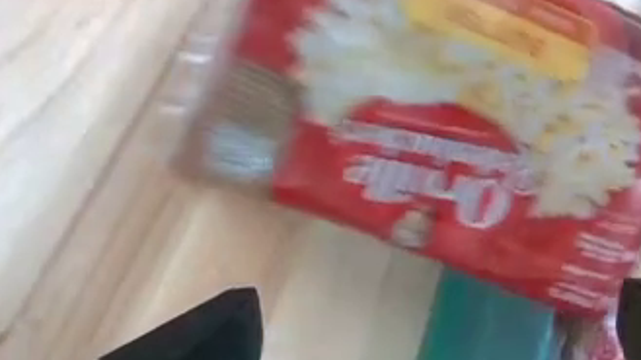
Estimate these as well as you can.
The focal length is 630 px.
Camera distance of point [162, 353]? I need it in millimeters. I'd estimate 80 mm.
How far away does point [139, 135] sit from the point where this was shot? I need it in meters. That's 0.216 m.
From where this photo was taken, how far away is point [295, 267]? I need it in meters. The depth is 0.247 m.
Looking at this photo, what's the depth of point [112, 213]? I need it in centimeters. Estimated at 20.5 cm.
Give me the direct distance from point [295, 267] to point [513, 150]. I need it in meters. About 0.095 m apart.
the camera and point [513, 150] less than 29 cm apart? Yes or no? Yes.
